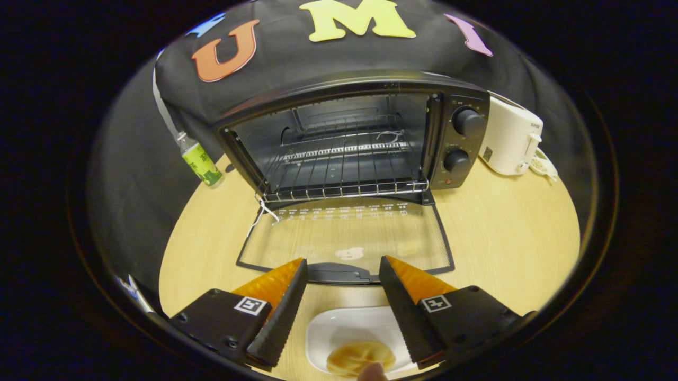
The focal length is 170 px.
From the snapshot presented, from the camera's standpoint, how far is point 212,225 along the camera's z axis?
30.1 centimetres

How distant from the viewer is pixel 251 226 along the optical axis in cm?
27.7

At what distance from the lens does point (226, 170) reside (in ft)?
1.467

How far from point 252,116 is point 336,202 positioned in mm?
193

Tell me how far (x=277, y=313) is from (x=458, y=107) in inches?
9.48

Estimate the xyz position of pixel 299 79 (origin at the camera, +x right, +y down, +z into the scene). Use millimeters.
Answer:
(-135, -410, 394)

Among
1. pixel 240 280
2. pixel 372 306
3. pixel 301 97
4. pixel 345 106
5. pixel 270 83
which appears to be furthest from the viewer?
pixel 270 83

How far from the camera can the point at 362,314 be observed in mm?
153

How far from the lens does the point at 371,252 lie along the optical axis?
0.212 m

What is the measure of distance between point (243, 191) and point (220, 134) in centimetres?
22.1

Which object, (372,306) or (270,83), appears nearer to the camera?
(372,306)

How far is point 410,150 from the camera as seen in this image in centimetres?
25.3

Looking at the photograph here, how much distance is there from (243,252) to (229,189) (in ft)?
0.744

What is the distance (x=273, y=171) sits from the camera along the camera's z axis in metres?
0.270

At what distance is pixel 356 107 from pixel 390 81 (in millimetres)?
248

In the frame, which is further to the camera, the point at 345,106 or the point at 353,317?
the point at 345,106

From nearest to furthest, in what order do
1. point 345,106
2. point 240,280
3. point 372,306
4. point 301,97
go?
point 301,97
point 372,306
point 240,280
point 345,106

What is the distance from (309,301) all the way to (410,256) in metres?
0.143

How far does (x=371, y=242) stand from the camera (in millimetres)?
222

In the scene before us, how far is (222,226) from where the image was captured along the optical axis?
0.291 meters

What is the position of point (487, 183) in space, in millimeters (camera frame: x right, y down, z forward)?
(277, -30, 246)

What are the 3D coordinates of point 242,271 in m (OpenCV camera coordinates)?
(-0.159, 0.135, 0.216)

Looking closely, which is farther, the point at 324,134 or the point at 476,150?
the point at 324,134
